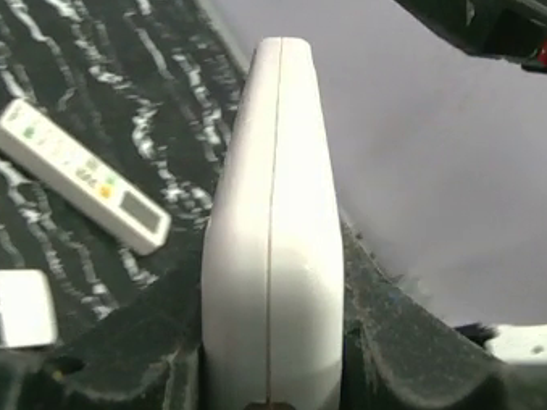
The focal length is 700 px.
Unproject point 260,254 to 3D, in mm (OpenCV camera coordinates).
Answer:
(-1, 6, 82)

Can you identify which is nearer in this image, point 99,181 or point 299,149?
point 299,149

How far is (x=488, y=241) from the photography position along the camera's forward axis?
2.782ft

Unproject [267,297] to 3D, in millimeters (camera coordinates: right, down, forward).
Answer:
(-1, 10, 81)

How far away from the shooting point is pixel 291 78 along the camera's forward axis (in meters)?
0.146

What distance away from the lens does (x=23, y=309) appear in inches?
17.30

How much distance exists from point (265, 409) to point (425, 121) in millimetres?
780

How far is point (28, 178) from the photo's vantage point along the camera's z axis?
49.5 cm

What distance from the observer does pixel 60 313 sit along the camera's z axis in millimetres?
463

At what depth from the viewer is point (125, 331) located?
8.9cm

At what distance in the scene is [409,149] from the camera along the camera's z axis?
2.798 ft

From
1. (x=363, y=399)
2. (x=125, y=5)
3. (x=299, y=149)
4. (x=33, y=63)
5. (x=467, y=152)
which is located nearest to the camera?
(x=363, y=399)

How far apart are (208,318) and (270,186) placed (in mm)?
20

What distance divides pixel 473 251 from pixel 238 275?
32.23 inches

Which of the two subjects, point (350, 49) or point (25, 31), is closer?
point (25, 31)

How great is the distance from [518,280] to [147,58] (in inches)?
20.05

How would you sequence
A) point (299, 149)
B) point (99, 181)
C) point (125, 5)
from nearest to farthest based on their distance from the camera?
point (299, 149) → point (99, 181) → point (125, 5)

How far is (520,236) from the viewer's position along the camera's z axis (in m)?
0.829

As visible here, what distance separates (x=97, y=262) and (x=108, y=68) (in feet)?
0.670

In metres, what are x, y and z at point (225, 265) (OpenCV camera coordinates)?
(-0.006, 0.007, 0.083)

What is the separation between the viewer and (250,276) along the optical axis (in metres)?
0.081

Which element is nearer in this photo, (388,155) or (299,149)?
(299,149)

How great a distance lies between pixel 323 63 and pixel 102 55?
325 mm
